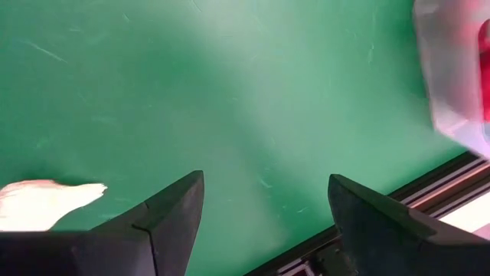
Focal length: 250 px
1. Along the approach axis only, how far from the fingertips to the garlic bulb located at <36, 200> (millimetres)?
62
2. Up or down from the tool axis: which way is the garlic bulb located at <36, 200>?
down
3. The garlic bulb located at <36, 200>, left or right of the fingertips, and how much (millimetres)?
left by 168
